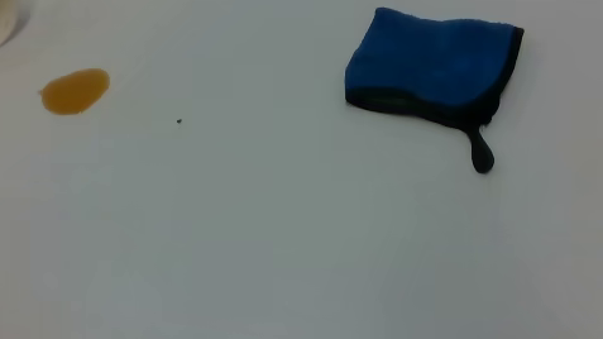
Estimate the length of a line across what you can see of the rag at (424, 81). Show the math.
True size ≈ 11.8 cm
Endpoints: (347, 64), (499, 99)
Size in pixels = √((499 − 347)² + (99 − 64)²) = 156 px
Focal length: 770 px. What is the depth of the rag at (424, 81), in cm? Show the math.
Depth = focal length × true size / size in pixels = 770 × 11.8 / 156 = 58.2 cm
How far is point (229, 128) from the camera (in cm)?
59.6
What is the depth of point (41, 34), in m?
0.666
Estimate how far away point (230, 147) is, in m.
0.587
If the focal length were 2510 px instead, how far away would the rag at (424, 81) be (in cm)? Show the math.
Depth = focal length × true size / size in pixels = 2510 × 11.8 / 156 = 189.9 cm
